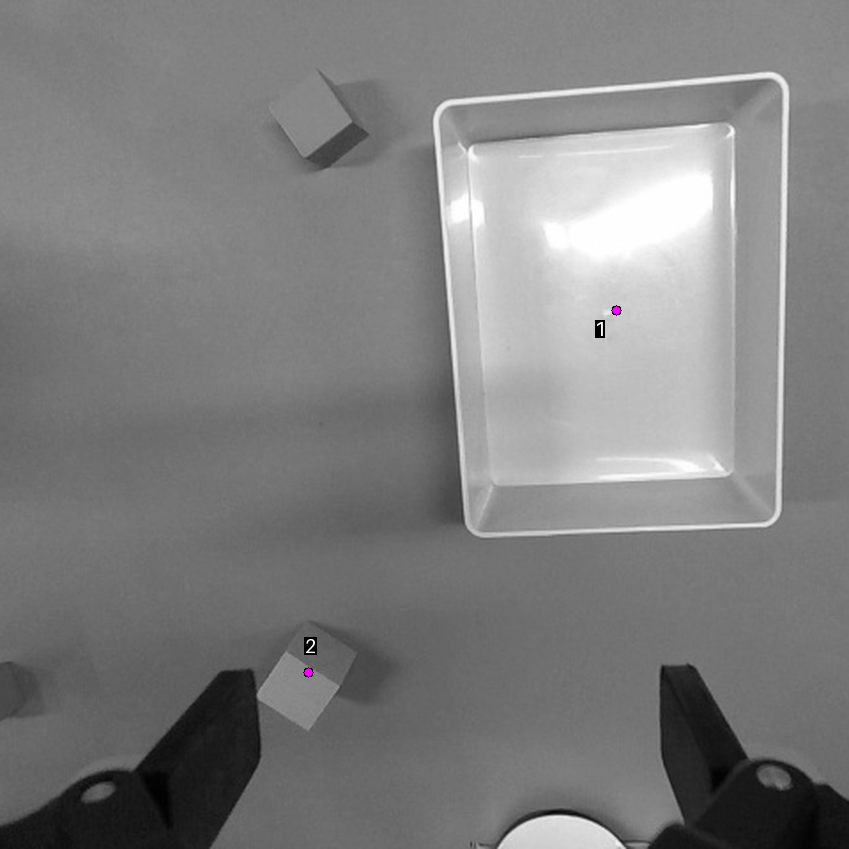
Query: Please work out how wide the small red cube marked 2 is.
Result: 6.1 centimetres
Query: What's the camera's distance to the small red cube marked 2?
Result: 62.8 centimetres
